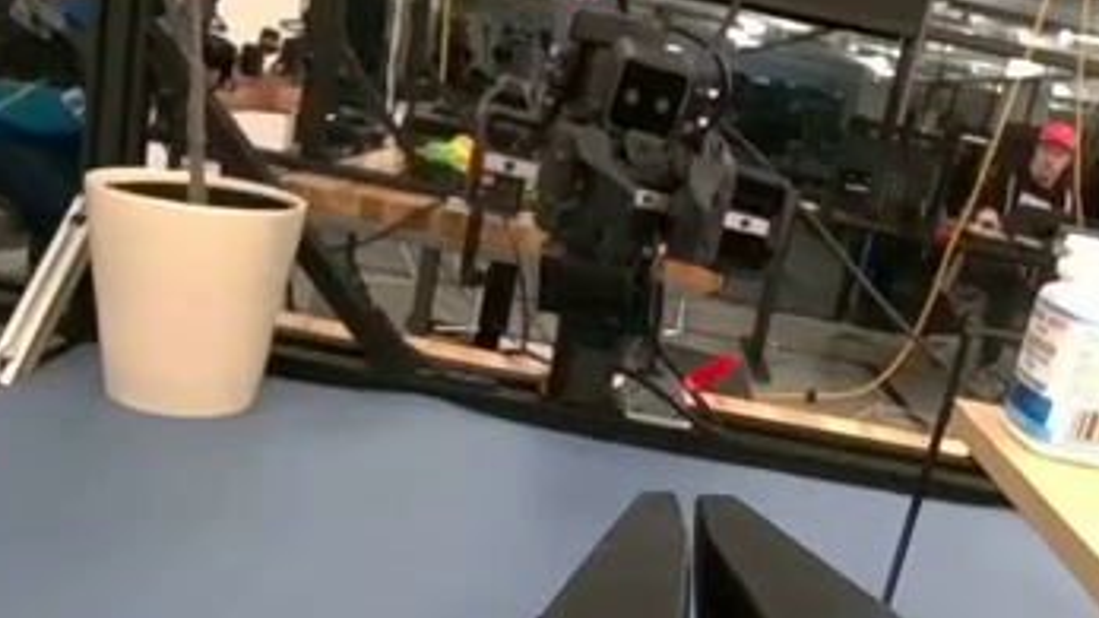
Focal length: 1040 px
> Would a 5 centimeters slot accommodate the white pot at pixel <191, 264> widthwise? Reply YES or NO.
NO
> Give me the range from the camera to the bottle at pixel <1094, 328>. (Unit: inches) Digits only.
14.9
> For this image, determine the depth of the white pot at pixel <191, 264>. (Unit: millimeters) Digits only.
617
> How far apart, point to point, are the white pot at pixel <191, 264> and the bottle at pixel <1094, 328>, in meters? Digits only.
0.491
